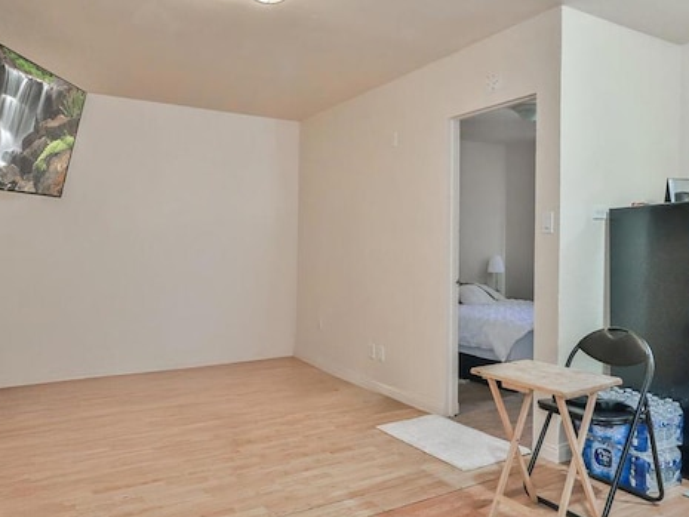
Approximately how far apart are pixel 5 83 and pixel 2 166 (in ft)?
1.46

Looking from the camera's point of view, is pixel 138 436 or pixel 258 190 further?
pixel 258 190

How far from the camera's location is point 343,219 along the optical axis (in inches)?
205

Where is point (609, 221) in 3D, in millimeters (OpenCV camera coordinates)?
(1590, -221, 3228)

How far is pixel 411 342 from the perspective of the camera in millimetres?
4243

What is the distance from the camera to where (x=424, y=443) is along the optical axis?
3313 millimetres

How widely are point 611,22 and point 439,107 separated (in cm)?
119

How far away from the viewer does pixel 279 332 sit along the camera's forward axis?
5.99 meters

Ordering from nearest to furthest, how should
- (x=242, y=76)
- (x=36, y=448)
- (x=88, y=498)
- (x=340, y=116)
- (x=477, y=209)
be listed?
(x=88, y=498) < (x=36, y=448) < (x=242, y=76) < (x=340, y=116) < (x=477, y=209)

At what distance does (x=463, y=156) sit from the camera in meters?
6.98

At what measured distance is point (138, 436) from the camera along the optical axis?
137 inches

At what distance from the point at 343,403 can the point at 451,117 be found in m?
2.29

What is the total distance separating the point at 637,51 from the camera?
3402 millimetres

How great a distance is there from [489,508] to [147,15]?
3.30m

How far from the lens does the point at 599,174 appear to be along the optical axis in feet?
10.5

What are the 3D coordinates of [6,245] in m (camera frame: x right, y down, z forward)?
(-2.89, -0.11, 4.72)

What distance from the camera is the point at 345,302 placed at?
5.14m

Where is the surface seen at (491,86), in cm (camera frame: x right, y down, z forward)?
(95, -111, 351)

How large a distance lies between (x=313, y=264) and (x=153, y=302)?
1632 mm

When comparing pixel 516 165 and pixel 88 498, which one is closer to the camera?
pixel 88 498

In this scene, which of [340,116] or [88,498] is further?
[340,116]

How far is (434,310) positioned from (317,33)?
2064 mm

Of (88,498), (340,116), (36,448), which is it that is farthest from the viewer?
(340,116)
